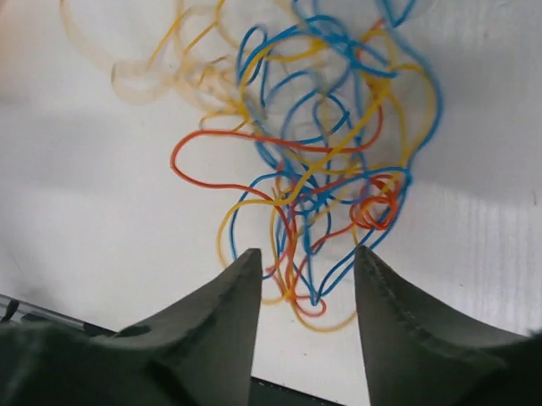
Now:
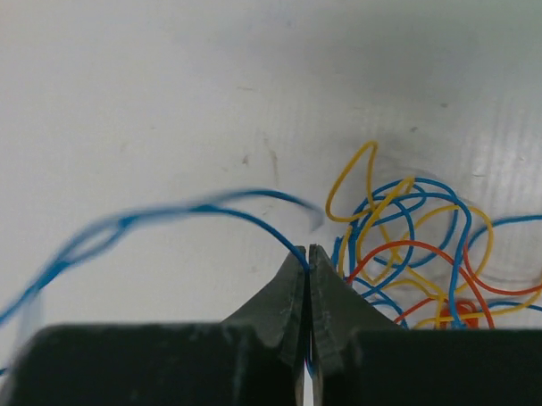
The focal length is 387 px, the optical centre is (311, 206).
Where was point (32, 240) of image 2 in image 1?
[116, 202]
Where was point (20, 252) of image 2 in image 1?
[112, 215]
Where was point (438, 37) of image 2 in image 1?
out of view
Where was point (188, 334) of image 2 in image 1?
on the gripper
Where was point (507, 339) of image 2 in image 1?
on the gripper
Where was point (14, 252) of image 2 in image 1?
[108, 216]
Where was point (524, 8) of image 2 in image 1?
out of view
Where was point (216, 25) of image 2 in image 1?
out of view
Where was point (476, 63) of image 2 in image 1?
out of view
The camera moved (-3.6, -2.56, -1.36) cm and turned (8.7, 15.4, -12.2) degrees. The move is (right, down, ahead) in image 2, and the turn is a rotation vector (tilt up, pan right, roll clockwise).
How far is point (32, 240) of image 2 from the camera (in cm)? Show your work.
Same point in image 1: (116, 202)
Lens distortion: small
Corrected for the turn = (116, 202) rotated by (-8.7, -15.4, 12.2) degrees = (-39, 204)
Disparity in x = -39 - 32 = -71 px
Pixels from centre = -39 - 311 = -350 px
Depth = (focal length × move right - pixels from centre × move ahead) / disparity = (387 × (-3.6) - (-350) × (-1.36)) / (-71) = (-1393.2 - 476) / (-71) = -1869.2 / (-71) = 26.3 cm
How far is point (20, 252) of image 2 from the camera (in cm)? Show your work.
Same point in image 1: (112, 215)
Lens distortion: small
Corrected for the turn = (112, 215) rotated by (-8.7, -15.4, 12.2) degrees = (-50, 218)
Disparity in x = -50 - 20 = -70 px
Pixels from centre = -50 - 311 = -361 px
Depth = (focal length × move right - pixels from centre × move ahead) / disparity = (387 × (-3.6) - (-361) × (-1.36)) / (-70) = (-1393.2 - 490.96) / (-70) = -1884.16 / (-70) = 26.9 cm
